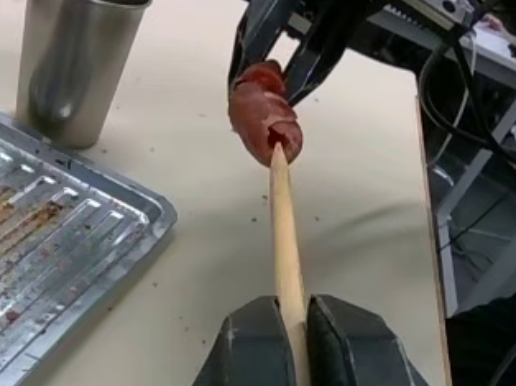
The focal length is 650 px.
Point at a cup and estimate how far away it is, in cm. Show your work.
Position in the image: (76, 46)
Edges: (24, 33), (122, 71)
Size in the image = √((122 − 24)² + (71 − 33)²) = 105 px
Actual size ≈ 5.1 cm
Distance from the camera = focal length × actual size ÷ size in the image = 650 × 5.1 ÷ 105 = 31.6 cm
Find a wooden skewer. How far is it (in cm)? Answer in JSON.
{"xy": [285, 252], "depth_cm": 12.6}
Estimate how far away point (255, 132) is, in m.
0.191
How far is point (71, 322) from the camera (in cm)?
24.3
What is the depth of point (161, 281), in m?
0.300
